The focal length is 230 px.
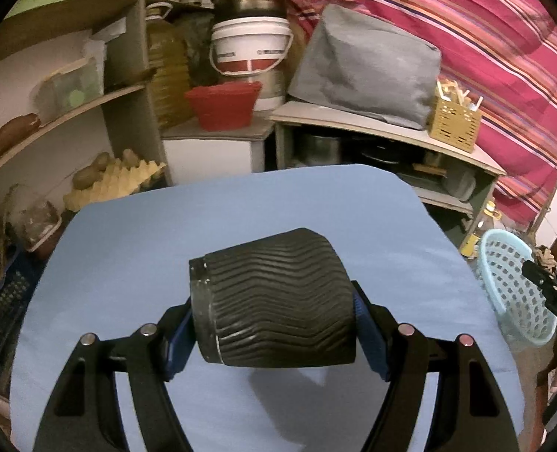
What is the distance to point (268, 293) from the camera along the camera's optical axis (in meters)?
0.092

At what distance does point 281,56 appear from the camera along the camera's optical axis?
66.0 centimetres

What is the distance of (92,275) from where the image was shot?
257mm

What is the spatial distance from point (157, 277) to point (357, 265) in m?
0.260

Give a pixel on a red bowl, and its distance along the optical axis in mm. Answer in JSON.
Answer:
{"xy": [224, 104], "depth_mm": 541}

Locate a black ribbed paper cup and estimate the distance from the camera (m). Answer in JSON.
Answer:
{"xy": [275, 302], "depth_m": 0.090}

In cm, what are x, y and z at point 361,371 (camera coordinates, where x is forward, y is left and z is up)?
(17.9, -8.0, -14.1)

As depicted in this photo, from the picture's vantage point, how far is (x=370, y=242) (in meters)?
0.307

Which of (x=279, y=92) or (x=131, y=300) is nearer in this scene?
(x=131, y=300)

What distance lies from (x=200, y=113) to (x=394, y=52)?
59.8cm

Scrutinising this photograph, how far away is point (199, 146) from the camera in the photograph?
2.015ft

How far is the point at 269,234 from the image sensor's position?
323 millimetres

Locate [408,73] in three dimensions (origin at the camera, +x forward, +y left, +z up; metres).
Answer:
(0.470, -0.378, 0.437)

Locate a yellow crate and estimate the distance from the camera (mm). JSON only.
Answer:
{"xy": [453, 123], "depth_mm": 466}

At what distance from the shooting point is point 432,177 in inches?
29.04

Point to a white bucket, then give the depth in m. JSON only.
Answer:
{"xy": [251, 49], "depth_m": 0.606}

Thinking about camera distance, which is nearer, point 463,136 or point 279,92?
point 463,136

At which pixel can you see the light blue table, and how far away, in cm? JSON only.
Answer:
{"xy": [127, 247], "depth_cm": 30.2}

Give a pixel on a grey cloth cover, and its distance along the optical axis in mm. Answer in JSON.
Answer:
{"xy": [364, 65], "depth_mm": 512}

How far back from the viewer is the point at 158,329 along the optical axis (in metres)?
0.070

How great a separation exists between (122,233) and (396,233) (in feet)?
1.472

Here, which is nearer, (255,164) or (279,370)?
(279,370)

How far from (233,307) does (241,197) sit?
31.6 centimetres
